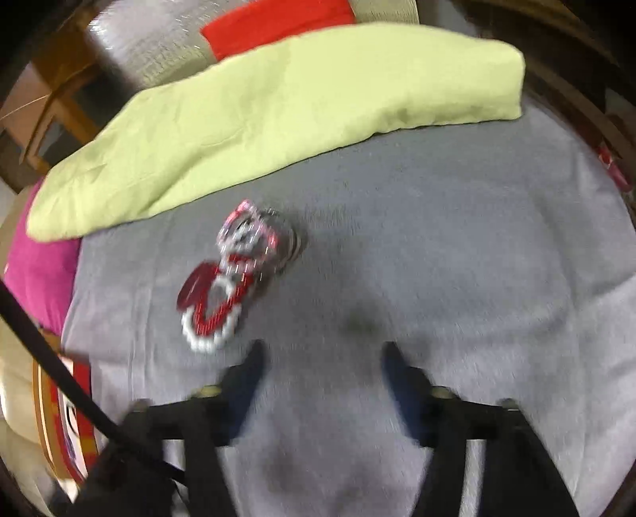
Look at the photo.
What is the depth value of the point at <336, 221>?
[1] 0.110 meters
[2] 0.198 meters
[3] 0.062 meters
2
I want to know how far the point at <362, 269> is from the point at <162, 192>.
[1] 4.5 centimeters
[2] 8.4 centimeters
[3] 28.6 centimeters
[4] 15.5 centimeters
3
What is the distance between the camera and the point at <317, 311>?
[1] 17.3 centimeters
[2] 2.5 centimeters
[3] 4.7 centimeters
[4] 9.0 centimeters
1
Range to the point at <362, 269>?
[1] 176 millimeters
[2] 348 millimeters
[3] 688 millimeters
1
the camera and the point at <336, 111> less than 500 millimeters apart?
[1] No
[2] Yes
2
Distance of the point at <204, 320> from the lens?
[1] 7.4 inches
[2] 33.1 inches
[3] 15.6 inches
1
